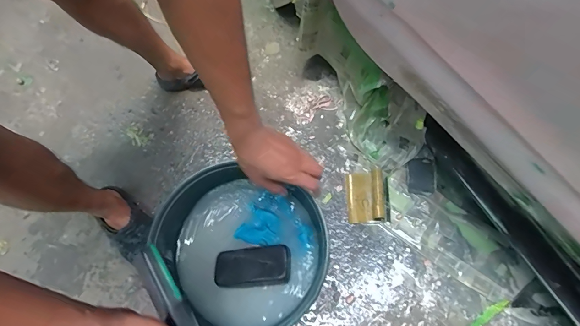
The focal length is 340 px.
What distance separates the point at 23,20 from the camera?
1.183 metres

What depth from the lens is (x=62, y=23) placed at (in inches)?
45.88

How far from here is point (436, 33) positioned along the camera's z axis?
0.501 metres

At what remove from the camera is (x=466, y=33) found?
456 mm

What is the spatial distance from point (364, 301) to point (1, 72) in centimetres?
129.8

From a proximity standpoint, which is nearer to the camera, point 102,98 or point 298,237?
point 298,237

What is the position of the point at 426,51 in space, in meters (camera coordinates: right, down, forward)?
(0.221, -0.179, 0.541)

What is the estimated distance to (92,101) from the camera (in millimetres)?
1043

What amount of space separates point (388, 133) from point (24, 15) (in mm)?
1363

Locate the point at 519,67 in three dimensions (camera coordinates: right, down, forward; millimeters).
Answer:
(286, -118, 417)

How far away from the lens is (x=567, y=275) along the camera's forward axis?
631 millimetres

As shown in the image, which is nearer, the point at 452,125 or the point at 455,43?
the point at 455,43

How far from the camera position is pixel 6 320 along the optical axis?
1.030 ft

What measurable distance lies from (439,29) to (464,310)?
0.661 m

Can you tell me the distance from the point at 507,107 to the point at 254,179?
373 mm

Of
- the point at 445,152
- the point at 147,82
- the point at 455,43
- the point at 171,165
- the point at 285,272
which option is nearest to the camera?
the point at 455,43

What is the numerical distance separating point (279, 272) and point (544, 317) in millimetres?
676

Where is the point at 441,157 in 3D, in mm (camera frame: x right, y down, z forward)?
(421, -15, 932)

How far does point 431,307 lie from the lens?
2.649 ft

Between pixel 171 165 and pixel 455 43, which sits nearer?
pixel 455 43

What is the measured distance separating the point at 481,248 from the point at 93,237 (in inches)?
39.74

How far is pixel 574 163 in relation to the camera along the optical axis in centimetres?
42.0

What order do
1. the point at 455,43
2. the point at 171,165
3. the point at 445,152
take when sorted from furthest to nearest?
1. the point at 171,165
2. the point at 445,152
3. the point at 455,43
